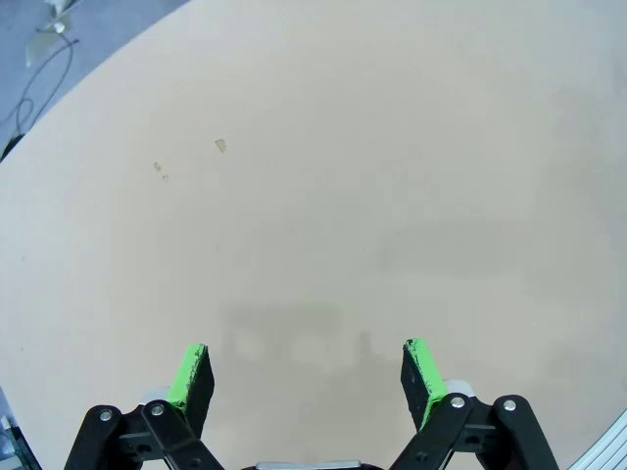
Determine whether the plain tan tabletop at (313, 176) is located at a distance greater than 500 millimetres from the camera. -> no
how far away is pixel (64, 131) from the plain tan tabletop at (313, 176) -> 248 millimetres
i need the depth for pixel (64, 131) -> 278 millimetres
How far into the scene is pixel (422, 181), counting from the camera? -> 255 millimetres
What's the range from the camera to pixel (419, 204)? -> 253 millimetres
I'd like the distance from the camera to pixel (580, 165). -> 250 millimetres
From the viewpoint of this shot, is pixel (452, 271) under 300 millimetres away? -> yes
